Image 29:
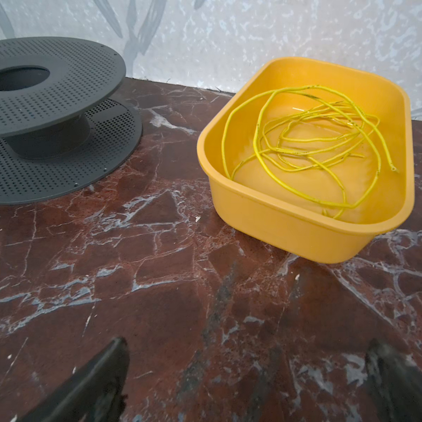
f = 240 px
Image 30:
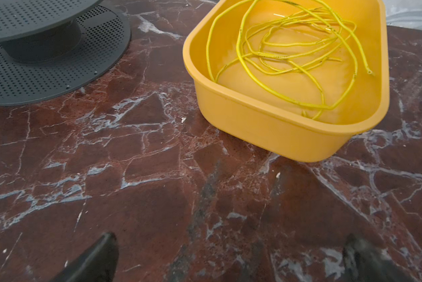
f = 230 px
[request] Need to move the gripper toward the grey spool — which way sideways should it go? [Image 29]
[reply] Left.
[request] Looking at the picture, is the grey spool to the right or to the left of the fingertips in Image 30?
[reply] Left.
